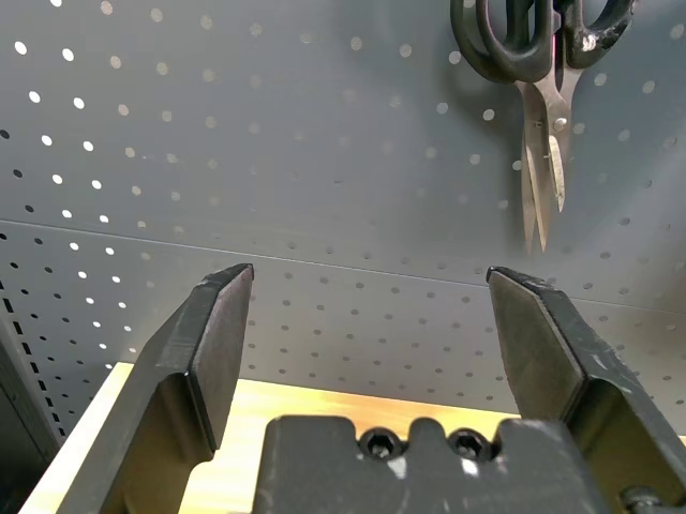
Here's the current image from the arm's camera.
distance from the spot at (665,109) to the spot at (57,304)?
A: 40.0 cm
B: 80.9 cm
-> A
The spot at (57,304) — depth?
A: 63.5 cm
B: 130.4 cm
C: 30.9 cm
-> C
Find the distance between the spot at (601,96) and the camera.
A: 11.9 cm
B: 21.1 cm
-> B
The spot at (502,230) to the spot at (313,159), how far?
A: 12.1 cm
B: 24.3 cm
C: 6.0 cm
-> A
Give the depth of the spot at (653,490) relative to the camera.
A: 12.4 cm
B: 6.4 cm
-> B
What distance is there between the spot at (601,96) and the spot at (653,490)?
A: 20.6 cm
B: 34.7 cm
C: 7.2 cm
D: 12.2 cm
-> A
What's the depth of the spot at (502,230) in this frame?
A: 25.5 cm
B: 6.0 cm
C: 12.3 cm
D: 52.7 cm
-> A
